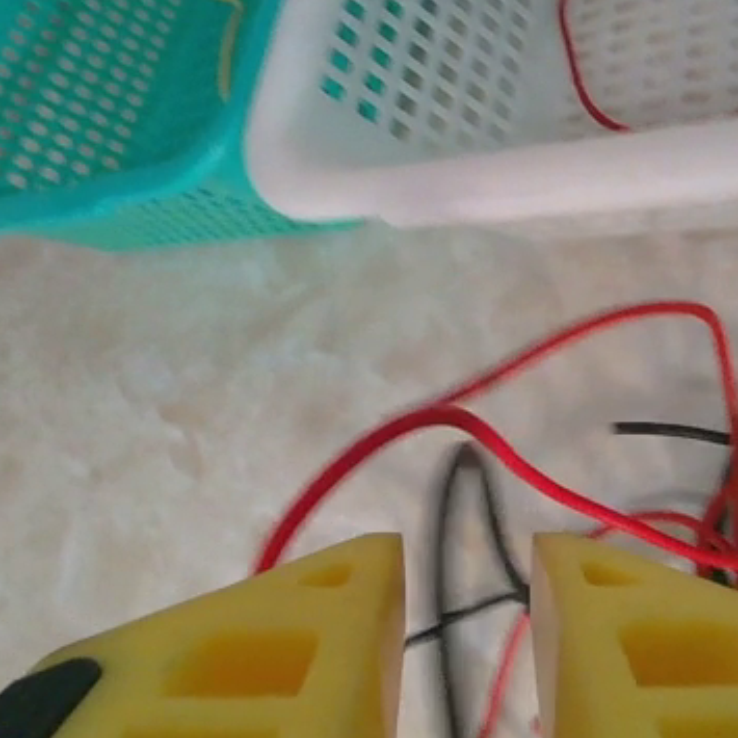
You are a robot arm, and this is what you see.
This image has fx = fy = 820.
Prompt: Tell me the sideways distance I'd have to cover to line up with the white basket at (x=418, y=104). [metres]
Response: left by 0.015 metres

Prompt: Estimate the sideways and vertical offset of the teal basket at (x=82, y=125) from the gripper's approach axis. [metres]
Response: left by 0.215 metres and down by 0.057 metres

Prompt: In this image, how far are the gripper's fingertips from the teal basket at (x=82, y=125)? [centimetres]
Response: 44.0 centimetres

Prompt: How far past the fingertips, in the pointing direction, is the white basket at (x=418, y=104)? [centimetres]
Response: 20.8 centimetres

